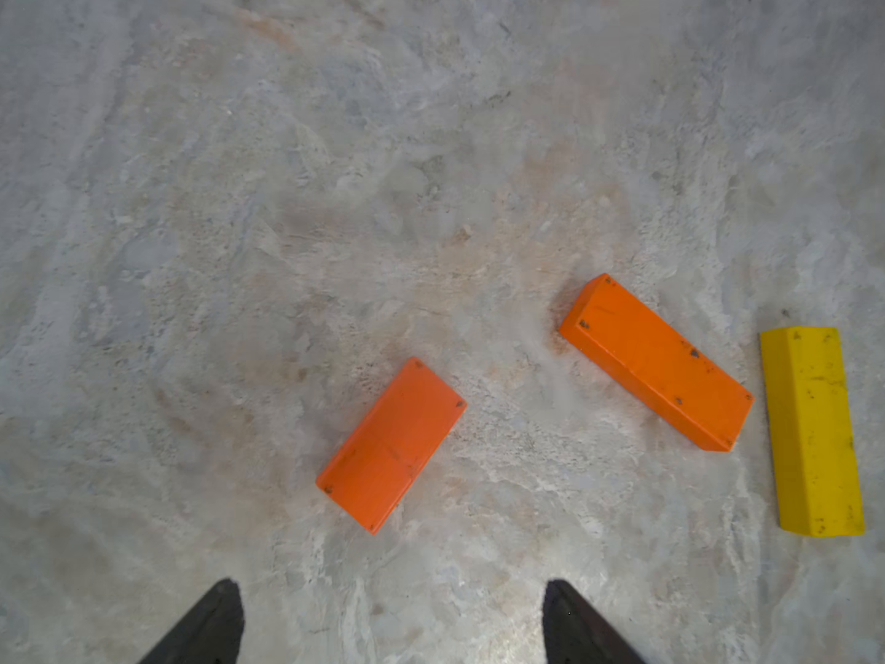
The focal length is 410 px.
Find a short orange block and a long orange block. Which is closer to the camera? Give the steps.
Short orange block: pixel (392, 444), depth ≈ 16.1 cm
Long orange block: pixel (656, 363), depth ≈ 18.5 cm
Comparison: 16.1 < 18.5
Closer to the camera: short orange block
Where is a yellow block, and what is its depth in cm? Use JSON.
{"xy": [812, 434], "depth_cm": 19.4}
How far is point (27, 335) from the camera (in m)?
0.157
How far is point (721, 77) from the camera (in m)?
0.228
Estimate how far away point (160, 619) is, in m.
0.153
